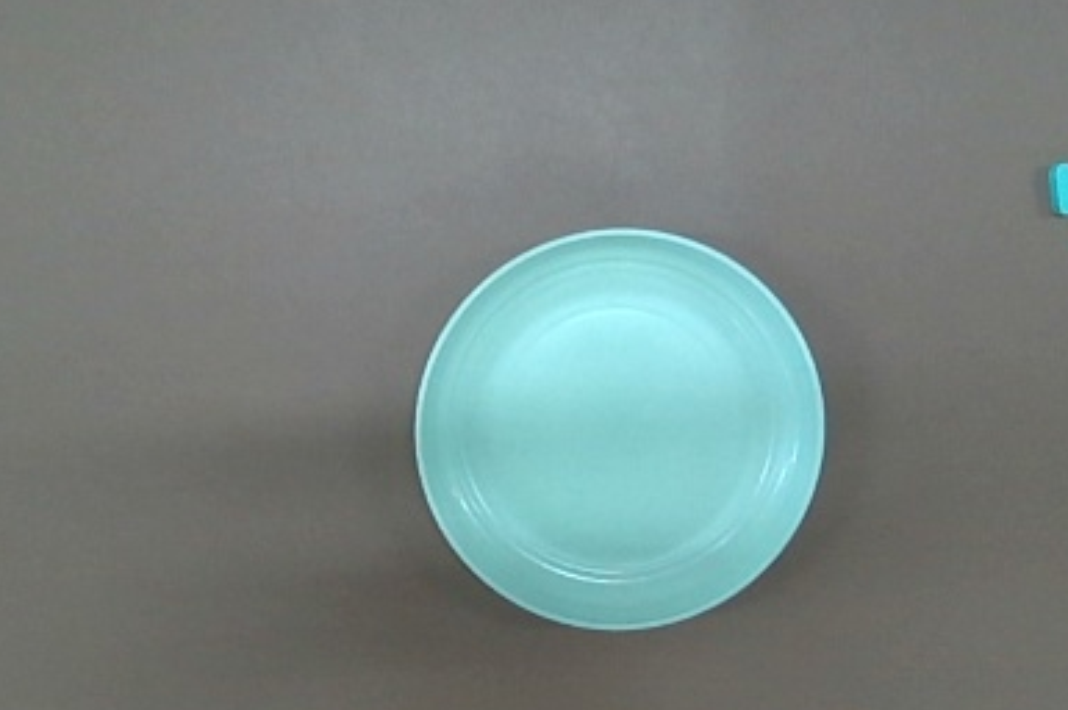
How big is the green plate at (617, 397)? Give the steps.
True span ≈ 19.7 cm
Opposite edges: (417, 429), (822, 429)
Apparent span = 822 - 417 = 405 px
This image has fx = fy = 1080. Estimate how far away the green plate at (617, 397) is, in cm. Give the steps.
Distance from the camera = focal length × true span / apparent span = 1080 × 19.7 / 405 = 52.5 cm
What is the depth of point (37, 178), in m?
0.528
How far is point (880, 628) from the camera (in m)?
0.564
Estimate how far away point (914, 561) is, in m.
0.559
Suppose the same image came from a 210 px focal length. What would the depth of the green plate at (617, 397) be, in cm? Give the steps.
Distance from the camera = focal length × true span / apparent span = 210 × 19.7 / 405 = 10.2 cm
